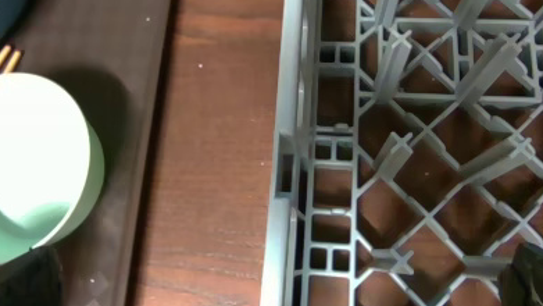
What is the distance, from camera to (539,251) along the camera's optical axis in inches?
3.56

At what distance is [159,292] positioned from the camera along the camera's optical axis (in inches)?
11.91

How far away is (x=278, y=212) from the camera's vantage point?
0.665 ft

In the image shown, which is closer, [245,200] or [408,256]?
[408,256]

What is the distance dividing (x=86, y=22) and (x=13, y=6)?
0.052 m

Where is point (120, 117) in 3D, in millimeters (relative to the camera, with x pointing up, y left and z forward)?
(26, 111, 332)

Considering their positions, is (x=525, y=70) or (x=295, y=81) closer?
(x=295, y=81)

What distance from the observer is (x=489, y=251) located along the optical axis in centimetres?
28.0

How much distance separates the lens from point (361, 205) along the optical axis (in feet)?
0.975

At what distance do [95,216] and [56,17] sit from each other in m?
0.167

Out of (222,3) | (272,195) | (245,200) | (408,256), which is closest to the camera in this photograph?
(272,195)

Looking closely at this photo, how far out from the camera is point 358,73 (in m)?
0.304

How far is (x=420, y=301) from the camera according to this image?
0.277 m

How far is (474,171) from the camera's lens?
266mm

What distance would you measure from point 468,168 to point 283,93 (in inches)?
5.26

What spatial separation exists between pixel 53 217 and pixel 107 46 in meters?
0.133

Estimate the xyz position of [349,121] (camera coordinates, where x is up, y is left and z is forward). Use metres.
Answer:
(0.022, -0.053, 0.306)

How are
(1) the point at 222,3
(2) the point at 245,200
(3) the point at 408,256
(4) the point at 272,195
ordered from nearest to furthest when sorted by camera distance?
1. (4) the point at 272,195
2. (3) the point at 408,256
3. (2) the point at 245,200
4. (1) the point at 222,3

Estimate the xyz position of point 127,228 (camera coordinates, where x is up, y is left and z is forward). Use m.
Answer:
(-0.051, 0.098, 0.311)

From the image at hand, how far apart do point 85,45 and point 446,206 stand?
0.291 m

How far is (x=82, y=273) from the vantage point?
1.016 ft

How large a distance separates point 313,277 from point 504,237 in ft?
0.396

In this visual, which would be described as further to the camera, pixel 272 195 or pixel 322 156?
pixel 322 156
